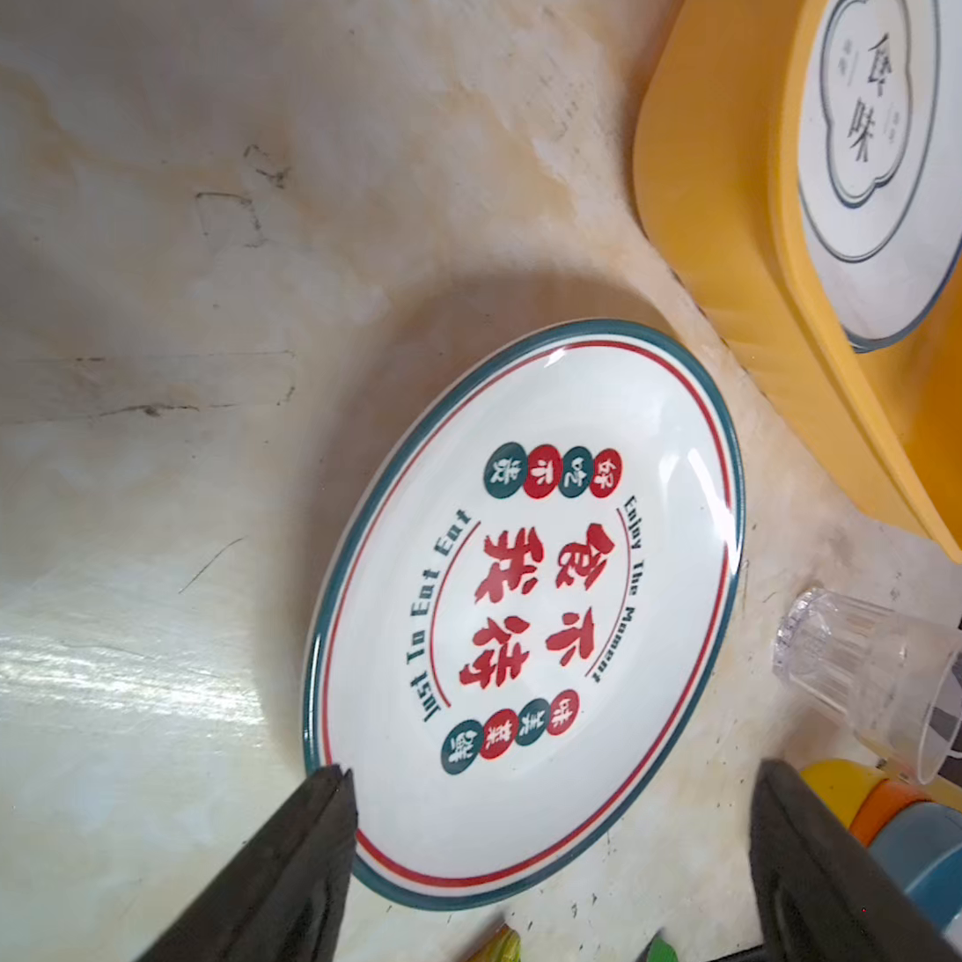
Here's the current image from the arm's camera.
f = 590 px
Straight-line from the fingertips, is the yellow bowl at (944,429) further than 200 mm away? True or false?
True
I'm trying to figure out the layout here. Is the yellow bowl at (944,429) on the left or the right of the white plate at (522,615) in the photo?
Right
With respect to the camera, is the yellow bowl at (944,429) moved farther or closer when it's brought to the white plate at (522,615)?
Closer
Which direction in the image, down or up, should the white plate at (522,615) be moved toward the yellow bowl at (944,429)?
Up
